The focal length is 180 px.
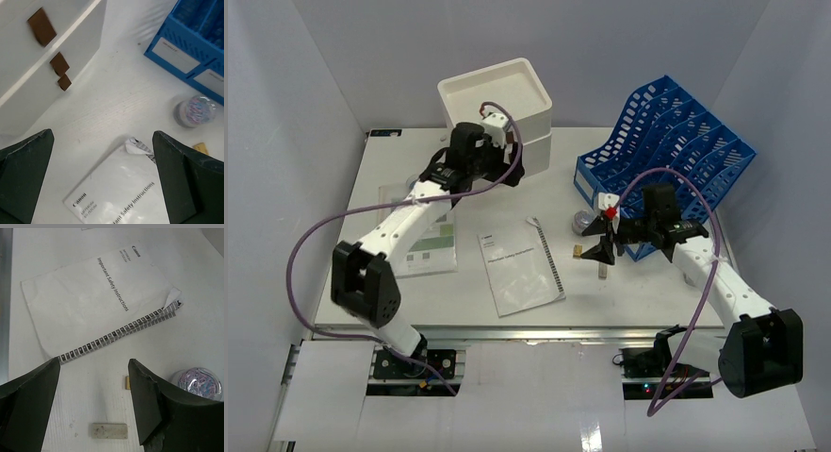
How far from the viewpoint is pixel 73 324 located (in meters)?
0.32

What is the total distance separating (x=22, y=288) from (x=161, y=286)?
262 millimetres

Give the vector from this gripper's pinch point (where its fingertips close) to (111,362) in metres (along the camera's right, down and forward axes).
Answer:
(0.014, 0.020, 0.165)

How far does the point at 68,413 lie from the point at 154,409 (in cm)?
23.4

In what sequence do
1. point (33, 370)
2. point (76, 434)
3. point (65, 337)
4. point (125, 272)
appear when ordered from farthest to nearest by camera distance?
point (125, 272), point (65, 337), point (76, 434), point (33, 370)

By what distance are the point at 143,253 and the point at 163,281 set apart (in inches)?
3.18

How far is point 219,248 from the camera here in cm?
39.3

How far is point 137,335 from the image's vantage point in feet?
1.09

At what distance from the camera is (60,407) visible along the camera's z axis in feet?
0.93

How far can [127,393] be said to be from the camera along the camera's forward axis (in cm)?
30.0

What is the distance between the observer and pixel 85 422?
28.1 cm

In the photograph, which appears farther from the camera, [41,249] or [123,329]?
[41,249]

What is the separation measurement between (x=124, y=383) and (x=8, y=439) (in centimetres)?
24.5

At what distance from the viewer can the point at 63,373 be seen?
0.30 m

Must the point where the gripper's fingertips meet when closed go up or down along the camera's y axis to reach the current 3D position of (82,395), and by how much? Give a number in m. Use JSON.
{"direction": "down", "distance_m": 0.071}

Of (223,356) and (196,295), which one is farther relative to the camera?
(196,295)

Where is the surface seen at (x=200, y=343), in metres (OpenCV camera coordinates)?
(0.159, 0.007, 0.335)

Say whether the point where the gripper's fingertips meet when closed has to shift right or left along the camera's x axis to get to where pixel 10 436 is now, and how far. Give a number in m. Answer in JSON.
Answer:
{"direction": "left", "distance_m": 0.025}

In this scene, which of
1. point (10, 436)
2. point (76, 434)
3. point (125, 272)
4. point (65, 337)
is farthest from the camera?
point (125, 272)

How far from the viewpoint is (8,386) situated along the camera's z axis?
8.4cm

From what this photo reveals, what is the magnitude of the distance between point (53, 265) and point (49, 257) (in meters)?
0.02

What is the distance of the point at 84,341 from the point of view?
1.011 feet

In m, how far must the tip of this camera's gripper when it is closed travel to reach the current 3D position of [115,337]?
0.16

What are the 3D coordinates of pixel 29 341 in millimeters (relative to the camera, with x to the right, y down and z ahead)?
(-146, 4, 313)

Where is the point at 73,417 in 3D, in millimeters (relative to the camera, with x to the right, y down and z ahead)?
(-61, 122, 282)

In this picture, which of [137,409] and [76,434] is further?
[76,434]

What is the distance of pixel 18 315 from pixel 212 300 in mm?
369
